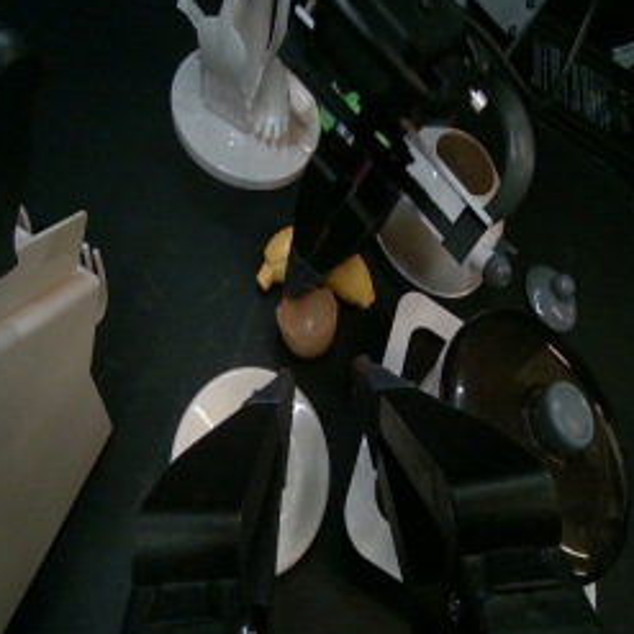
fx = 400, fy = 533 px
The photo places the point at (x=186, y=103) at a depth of 0.332 m.
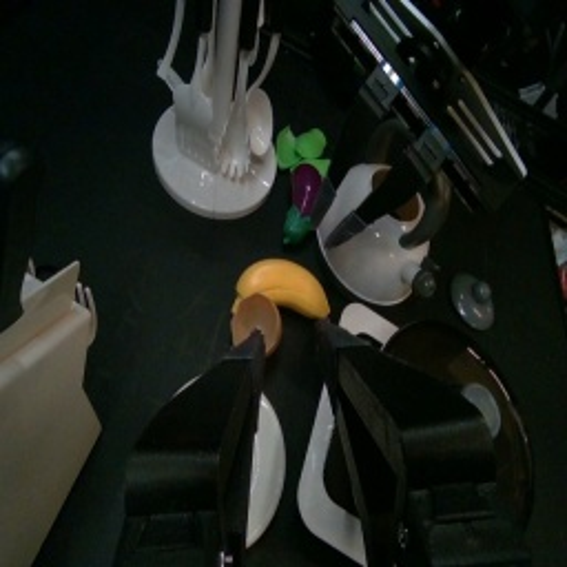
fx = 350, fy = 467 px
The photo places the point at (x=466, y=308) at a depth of 0.376 m.
